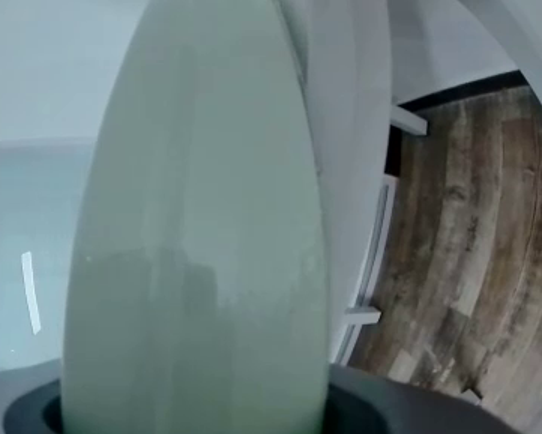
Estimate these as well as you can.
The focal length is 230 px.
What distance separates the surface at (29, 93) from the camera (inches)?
Somewhere near 16.6 in.
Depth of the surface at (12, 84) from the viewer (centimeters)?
Somewhere near 37.4 cm.
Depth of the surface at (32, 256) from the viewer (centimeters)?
About 50.6 cm.
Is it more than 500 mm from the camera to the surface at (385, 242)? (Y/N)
Y
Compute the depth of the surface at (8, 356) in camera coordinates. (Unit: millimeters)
The surface at (8, 356) sits about 458 mm away.
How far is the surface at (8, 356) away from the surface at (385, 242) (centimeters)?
I'd say 187.4 cm.
